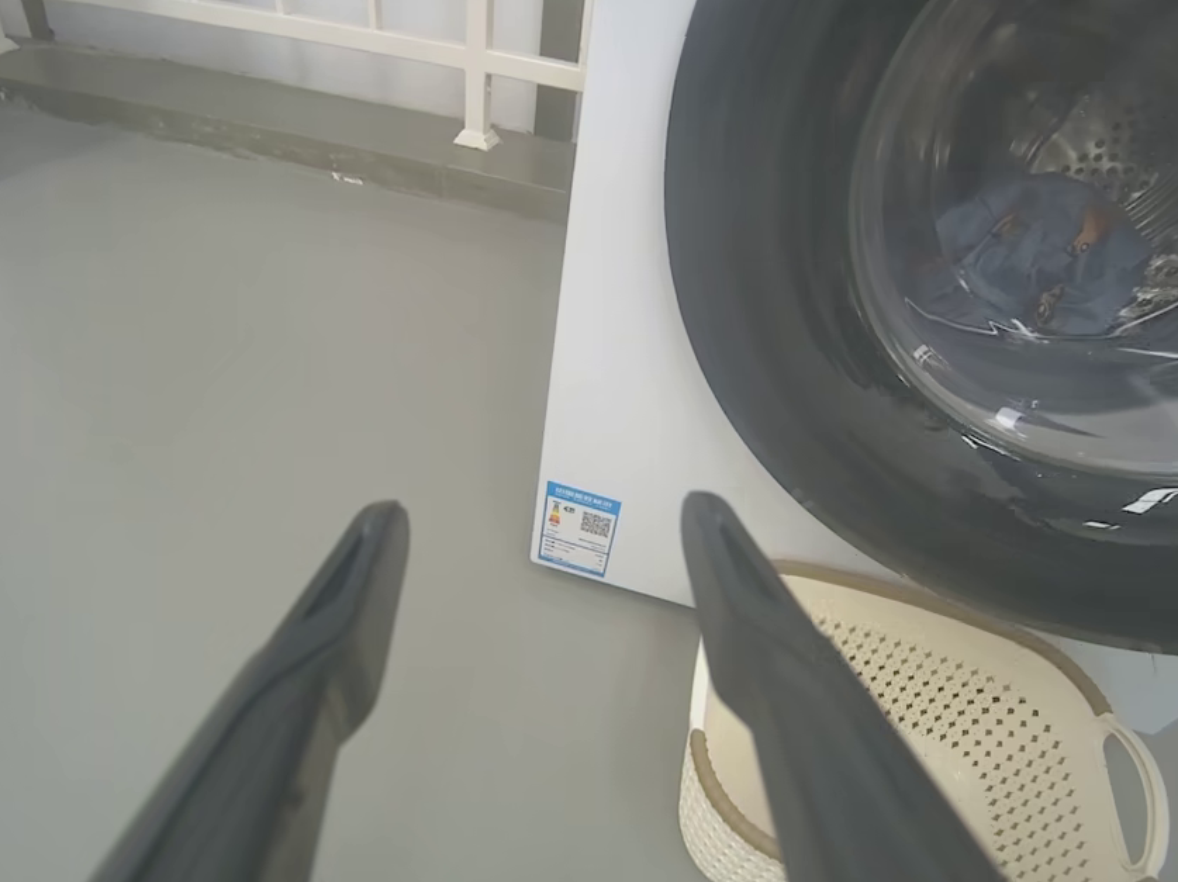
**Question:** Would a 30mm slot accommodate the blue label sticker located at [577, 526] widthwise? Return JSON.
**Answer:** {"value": false}

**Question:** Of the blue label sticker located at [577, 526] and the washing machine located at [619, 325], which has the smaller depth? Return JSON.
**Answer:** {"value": "washing machine"}

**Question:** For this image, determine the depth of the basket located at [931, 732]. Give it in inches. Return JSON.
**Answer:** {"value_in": 20.9}

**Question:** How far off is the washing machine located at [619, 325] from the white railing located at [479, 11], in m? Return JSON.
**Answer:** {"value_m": 0.757}

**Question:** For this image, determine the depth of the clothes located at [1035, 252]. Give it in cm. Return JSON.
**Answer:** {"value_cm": 47.0}

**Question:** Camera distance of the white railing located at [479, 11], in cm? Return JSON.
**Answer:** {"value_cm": 99.0}

